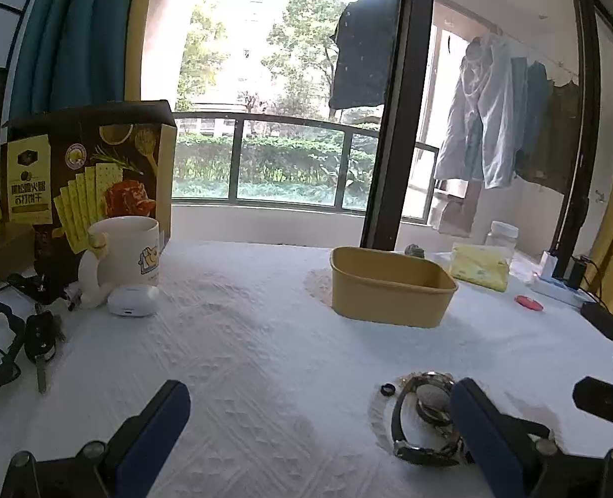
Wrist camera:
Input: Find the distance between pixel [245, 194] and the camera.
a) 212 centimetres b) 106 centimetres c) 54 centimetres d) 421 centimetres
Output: a
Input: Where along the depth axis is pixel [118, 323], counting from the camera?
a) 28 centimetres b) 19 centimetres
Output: a
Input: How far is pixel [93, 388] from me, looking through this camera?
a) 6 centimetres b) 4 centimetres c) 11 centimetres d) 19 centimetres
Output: d
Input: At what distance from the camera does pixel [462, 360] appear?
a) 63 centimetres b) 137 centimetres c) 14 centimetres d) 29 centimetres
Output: d
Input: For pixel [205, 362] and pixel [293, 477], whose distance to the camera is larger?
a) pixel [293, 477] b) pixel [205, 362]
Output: b
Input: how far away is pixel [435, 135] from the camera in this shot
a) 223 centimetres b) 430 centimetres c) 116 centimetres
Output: a
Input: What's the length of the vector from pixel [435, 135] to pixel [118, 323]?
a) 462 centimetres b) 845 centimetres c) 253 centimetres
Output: c
